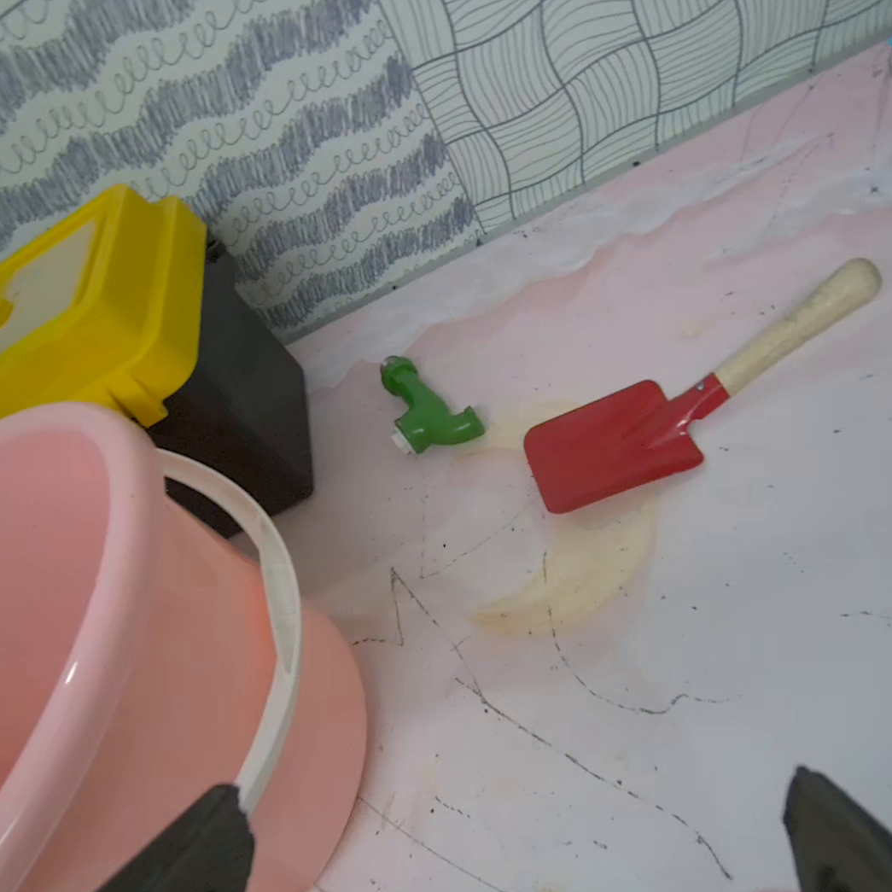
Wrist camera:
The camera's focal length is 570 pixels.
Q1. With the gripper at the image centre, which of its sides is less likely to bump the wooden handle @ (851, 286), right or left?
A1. left

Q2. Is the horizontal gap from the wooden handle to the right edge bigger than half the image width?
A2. no

